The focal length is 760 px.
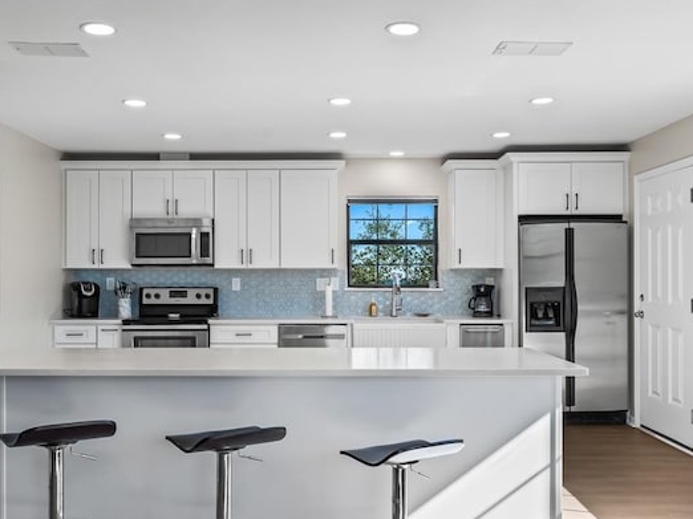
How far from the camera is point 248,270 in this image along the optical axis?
695 centimetres

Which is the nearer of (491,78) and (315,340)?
(491,78)

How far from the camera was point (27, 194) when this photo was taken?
5.83m

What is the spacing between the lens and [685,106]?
5055mm

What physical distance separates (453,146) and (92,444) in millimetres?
4198

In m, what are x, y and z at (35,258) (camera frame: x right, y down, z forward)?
(-2.49, -0.01, 6.02)

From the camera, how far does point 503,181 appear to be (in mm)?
6693

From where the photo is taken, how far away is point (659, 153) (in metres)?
5.83

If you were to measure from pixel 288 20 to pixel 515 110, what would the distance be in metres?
2.32

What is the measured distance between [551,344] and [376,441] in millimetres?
3359

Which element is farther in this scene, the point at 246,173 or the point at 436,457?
the point at 246,173

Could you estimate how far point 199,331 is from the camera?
636cm

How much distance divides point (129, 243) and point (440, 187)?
9.31 ft

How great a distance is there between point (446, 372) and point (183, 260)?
3952mm

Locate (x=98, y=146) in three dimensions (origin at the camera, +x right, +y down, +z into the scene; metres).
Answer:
(-2.10, -0.96, 6.39)

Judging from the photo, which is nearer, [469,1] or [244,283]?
[469,1]

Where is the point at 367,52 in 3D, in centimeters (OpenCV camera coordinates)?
(10, -102, 376)

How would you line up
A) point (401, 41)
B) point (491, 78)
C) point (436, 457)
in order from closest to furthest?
1. point (436, 457)
2. point (401, 41)
3. point (491, 78)

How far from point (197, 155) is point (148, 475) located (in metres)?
4.04

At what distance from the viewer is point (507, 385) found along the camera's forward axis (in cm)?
330

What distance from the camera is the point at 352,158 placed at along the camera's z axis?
6.99 m

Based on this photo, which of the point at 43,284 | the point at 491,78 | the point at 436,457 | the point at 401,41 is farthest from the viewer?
the point at 43,284

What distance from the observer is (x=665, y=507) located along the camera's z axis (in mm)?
4119
